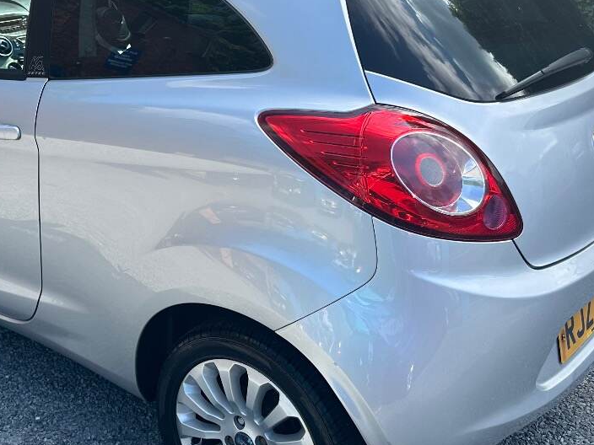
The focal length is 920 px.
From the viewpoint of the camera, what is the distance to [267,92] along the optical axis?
2277 millimetres

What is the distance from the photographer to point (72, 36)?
266cm

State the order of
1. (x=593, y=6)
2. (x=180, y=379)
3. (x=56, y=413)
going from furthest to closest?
(x=593, y=6)
(x=56, y=413)
(x=180, y=379)

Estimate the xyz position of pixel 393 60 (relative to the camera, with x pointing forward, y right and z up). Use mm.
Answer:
(2243, 231, 394)

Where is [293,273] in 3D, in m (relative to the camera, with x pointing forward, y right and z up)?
(2.22, -0.01, -0.12)

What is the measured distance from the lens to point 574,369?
8.52ft

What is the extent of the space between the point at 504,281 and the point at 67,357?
57.5 inches

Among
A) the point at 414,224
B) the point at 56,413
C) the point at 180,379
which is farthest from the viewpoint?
the point at 56,413

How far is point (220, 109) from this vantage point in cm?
232

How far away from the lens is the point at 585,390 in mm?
3506

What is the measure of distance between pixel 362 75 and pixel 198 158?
47cm

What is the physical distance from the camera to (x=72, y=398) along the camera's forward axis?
325 centimetres

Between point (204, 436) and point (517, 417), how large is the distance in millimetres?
836

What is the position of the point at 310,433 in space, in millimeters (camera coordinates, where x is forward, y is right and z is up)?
(2361, 31, -533)

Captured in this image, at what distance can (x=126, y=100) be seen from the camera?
2.50 meters

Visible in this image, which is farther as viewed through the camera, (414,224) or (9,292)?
(9,292)

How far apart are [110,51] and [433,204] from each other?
1045 mm

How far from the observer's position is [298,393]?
2327mm

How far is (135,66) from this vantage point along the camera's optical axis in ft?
8.30

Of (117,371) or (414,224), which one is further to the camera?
(117,371)

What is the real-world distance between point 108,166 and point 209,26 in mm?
481

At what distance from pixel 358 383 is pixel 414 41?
84 centimetres
